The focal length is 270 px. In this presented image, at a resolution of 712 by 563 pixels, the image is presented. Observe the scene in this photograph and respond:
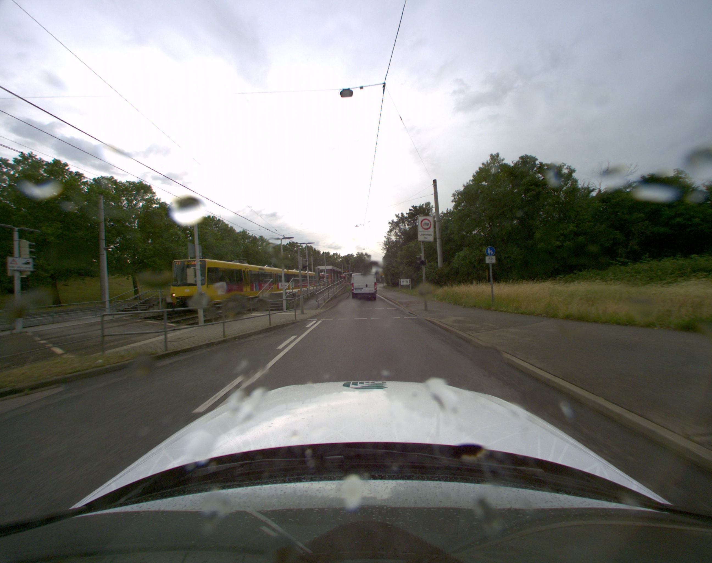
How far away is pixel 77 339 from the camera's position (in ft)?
26.9

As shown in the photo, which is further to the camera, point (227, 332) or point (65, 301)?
point (65, 301)

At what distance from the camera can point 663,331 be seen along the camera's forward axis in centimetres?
600

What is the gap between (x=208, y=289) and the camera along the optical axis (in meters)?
17.8

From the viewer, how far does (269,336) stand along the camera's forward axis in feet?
24.1

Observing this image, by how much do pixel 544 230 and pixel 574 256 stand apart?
3.12m

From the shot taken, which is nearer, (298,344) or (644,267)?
(298,344)

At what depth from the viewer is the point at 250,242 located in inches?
2837

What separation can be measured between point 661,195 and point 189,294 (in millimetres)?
32837

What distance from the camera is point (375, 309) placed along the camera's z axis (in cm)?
1392

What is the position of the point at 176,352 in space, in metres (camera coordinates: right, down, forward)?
(-4.05, 1.57, 5.84)

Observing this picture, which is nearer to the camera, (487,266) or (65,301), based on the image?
(487,266)

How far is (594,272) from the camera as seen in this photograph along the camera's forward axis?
17853 mm

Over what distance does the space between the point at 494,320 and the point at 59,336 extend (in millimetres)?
14607

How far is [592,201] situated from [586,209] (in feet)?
3.84

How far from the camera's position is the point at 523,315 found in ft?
30.6

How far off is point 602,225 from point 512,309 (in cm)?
1551

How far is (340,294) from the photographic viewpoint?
2804cm

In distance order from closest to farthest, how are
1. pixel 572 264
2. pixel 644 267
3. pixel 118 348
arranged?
pixel 118 348, pixel 644 267, pixel 572 264

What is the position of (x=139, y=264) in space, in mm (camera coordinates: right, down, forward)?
(-34829, -2423, 41913)

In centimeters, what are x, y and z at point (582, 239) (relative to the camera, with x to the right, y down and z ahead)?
(1612, -288, 1936)

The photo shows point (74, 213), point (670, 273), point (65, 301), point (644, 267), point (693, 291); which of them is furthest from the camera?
point (65, 301)

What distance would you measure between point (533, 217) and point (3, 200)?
46176 millimetres
